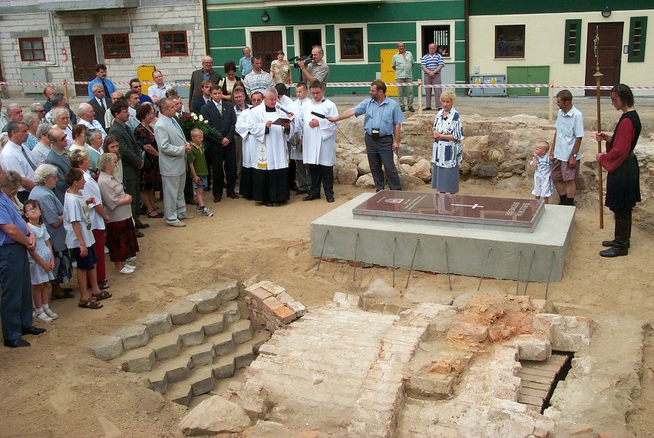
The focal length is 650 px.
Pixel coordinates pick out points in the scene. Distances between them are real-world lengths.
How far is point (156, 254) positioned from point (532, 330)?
5068mm

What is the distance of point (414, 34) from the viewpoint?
66.1ft

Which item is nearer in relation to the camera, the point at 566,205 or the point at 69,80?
the point at 566,205

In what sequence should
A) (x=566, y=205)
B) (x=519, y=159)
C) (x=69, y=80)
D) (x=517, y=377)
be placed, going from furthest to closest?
(x=69, y=80), (x=519, y=159), (x=566, y=205), (x=517, y=377)

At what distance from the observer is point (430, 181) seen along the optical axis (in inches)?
482

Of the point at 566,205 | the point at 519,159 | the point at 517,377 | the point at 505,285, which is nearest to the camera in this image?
the point at 517,377

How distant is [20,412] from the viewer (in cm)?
543

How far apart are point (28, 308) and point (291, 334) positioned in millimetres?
2670

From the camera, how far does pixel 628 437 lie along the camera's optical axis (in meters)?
4.62

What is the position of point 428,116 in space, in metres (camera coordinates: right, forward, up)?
(2.09, 13.29, 2.09)

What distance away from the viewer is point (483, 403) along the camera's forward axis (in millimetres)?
5066

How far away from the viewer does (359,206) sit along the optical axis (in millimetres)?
8852

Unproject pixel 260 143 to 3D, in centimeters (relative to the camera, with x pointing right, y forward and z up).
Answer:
(-111, 1082, 127)

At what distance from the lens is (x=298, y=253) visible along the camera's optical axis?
893cm

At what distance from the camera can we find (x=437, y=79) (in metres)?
15.7

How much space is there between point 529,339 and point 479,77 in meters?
14.8

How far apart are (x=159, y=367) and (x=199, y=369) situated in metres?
0.44

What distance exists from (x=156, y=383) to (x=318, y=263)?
2.95m

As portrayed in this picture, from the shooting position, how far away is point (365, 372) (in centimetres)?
573

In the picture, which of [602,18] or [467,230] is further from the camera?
[602,18]

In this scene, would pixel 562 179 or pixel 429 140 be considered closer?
pixel 562 179

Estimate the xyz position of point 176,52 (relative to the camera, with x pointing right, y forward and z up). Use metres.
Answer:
(-5.13, 22.16, 5.69)

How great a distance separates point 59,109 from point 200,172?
266cm
